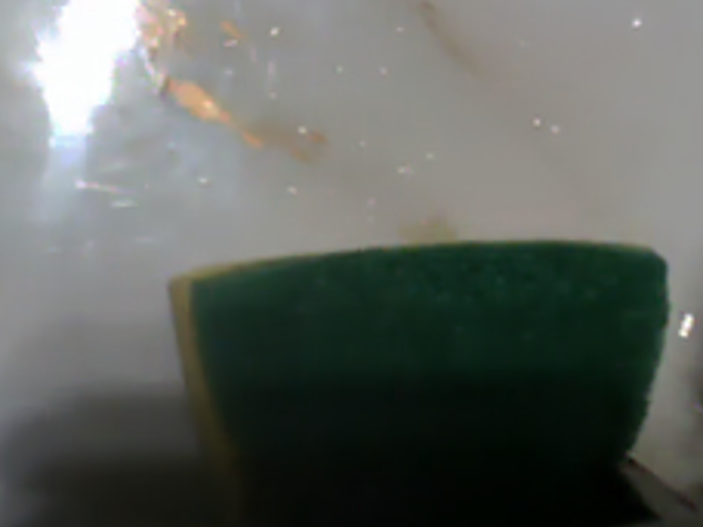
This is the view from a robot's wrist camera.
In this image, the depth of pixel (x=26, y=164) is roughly 0.216 m.
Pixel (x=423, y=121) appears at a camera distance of 0.228 m.
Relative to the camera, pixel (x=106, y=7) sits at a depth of 0.218 m.
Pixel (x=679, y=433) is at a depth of 0.237 m.
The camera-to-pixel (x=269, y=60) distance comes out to 0.223 m.
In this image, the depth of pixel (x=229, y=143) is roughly 0.222 m.
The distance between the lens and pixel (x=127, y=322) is 0.219 m.
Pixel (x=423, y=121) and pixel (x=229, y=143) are 0.032 m apart.
